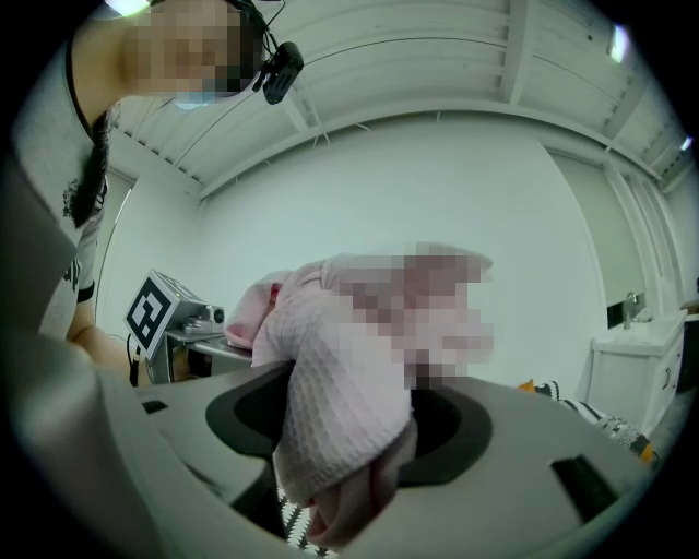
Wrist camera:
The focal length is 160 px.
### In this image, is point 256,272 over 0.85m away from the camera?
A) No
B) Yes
B

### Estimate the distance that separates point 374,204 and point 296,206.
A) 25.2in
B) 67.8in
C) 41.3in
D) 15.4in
A

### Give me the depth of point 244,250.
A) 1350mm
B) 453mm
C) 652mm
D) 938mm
A

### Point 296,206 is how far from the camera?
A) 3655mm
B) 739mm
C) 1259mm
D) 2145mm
C

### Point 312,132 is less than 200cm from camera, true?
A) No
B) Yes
B

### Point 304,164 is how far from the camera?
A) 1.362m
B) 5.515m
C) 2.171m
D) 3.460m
A

